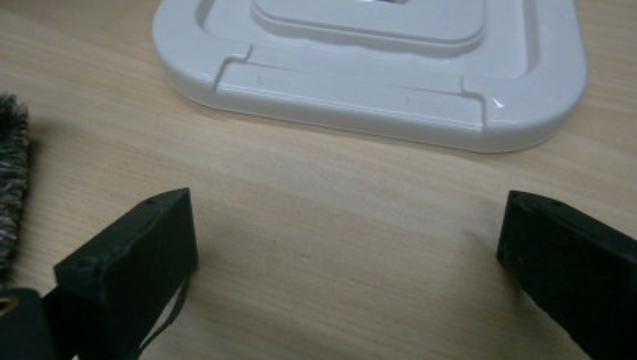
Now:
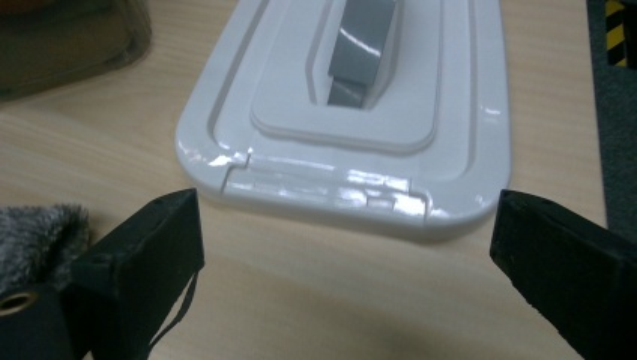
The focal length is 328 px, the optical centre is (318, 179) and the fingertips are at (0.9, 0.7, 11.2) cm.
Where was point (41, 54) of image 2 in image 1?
out of view
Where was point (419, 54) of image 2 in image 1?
out of view
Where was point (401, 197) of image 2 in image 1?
[450, 100]
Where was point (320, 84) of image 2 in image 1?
out of view
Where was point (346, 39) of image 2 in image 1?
out of view
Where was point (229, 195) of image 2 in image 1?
[223, 95]
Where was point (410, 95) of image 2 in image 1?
out of view
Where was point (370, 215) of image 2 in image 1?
[410, 121]
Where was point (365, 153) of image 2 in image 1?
[398, 55]
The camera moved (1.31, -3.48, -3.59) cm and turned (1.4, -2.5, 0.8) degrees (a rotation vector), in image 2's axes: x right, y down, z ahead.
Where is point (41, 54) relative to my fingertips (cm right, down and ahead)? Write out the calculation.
In image 1: out of view, so can't triangulate
Depth: about 19.2 cm
Right of the camera: about -16.4 cm
Down from the camera: about -7.4 cm
Offset = (right, down, depth) - fingertips = (-16.4, -7.4, 19.2) - (0.9, 0.7, 11.2) = (-17.3, -8.1, 8.0) cm
Between the fingers? no
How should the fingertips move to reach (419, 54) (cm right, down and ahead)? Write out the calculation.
In image 1: out of view, so can't triangulate
Depth: about 19.4 cm
Right of the camera: about 6.1 cm
Down from the camera: about -7.5 cm
Offset = (right, down, depth) - fingertips = (6.1, -7.5, 19.4) - (0.9, 0.7, 11.2) = (5.2, -8.2, 8.2) cm
Between the fingers? no
